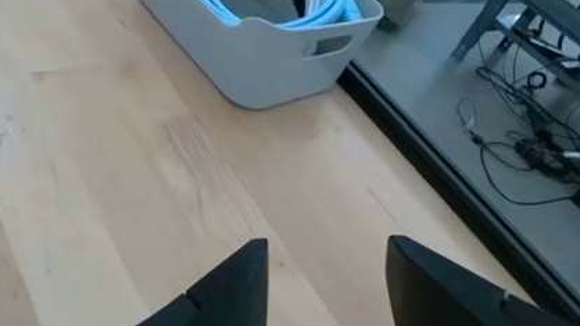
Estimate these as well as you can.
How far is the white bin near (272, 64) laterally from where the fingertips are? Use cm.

Left: 2.0 cm

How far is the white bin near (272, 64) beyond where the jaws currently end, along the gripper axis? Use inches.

9.7 in

